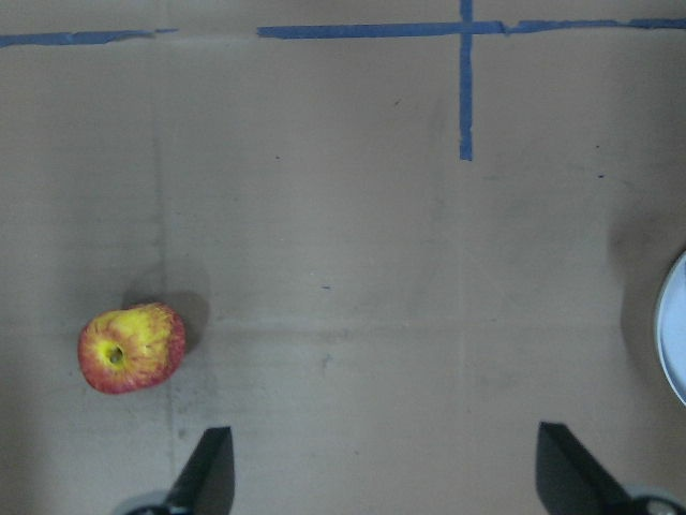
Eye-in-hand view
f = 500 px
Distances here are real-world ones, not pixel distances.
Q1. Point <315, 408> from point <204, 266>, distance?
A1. My estimate is 149 millimeters.

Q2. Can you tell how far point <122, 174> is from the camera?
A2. I'd say 405 millimeters.

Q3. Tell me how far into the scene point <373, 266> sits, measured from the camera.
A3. Maybe 407 millimeters.

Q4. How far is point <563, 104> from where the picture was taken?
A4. Roughly 395 millimeters from the viewpoint.

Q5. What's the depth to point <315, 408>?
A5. Roughly 416 millimeters.

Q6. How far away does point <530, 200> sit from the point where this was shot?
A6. The camera is 400 millimeters from point <530, 200>.

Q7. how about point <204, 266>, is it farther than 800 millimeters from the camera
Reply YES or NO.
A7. NO

